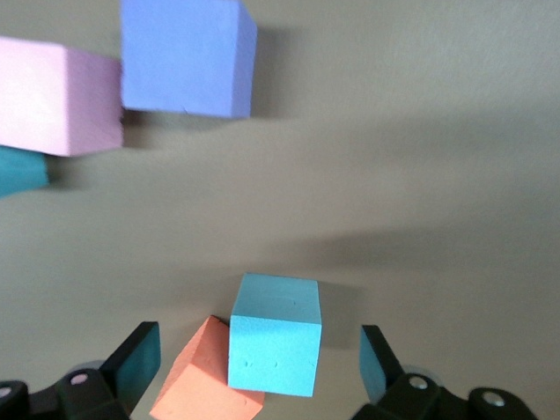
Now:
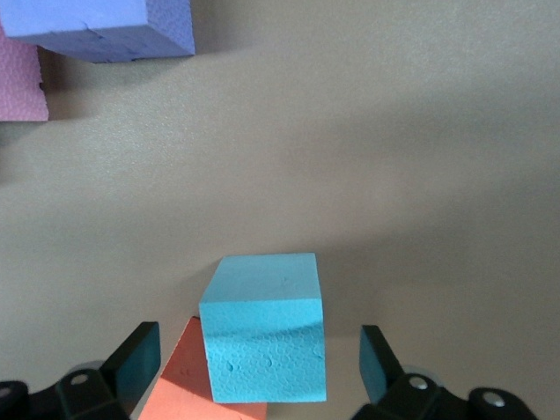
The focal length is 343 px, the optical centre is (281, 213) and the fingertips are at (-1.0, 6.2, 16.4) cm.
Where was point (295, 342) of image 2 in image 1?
[297, 351]
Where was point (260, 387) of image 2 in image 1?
[265, 380]
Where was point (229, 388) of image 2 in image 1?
[242, 378]
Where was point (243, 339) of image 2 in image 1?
[259, 344]
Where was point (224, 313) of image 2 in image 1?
[248, 324]
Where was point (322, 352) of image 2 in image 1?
[315, 362]
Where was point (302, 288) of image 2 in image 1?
[307, 313]
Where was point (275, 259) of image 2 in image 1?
[286, 282]
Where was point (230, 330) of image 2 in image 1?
[250, 337]
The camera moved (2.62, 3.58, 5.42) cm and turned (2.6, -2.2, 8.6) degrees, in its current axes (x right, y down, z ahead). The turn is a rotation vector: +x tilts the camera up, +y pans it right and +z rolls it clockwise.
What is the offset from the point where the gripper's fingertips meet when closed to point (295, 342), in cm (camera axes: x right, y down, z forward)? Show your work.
In image 1: (297, 351)
Lens distortion: small
With the camera's turn undone = (297, 351) rotated by (-2.6, 2.2, -8.6) degrees = (333, 365)
Shift in x = 333 - 295 = 38 px
Pixels from centre = 333 - 281 = 52 px
Depth = (focal length * move right - pixels from centre * move ahead) / shift = (343 * 2.62 - 52 * 5.42) / 38 = (898.66 - 281.84) / 38 = 616.82 / 38 = 16.2 cm
Right of the camera = (x - centre x) * depth / focal length = (295 - 281) * 16.2 / 343 = 0.7 cm
Down from the camera = (y - centre y) * depth / focal length = (342 - 213) * 16.2 / 343 = 6.1 cm
Offset = (right, down, depth) - fingertips = (0.7, 6.1, 16.2) - (-1.0, 6.2, 16.4) = (1.7, -0.1, -0.2) cm
Between the fingers? yes
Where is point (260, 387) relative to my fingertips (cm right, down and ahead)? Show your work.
In image 1: (265, 380)
Lens distortion: small
With the camera's turn undone = (265, 380) rotated by (-2.6, 2.2, -8.6) degrees = (305, 399)
Shift in x = 305 - 260 = 45 px
Pixels from centre = 305 - 281 = 24 px
Depth = (focal length * move right - pixels from centre * move ahead) / shift = (343 * 2.62 - 24 * 5.42) / 45 = (898.66 - 130.08) / 45 = 768.58 / 45 = 17.1 cm
Right of the camera = (x - centre x) * depth / focal length = (260 - 281) * 17.1 / 343 = -1.0 cm
Down from the camera = (y - centre y) * depth / focal length = (387 - 213) * 17.1 / 343 = 8.7 cm
Offset = (right, down, depth) - fingertips = (-1.0, 8.7, 17.1) - (-1.0, 6.2, 16.4) = (0.0, 2.5, 0.7) cm
Between the fingers? no
